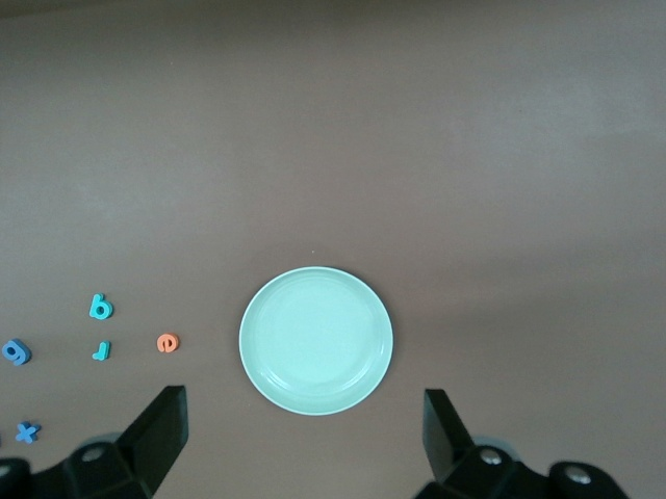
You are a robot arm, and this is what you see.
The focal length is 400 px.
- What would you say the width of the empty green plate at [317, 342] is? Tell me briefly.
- For the empty green plate at [317, 342], the width is 200 millimeters.
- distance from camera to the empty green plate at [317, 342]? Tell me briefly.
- In this image, the depth of the empty green plate at [317, 342] is roughly 542 millimeters.
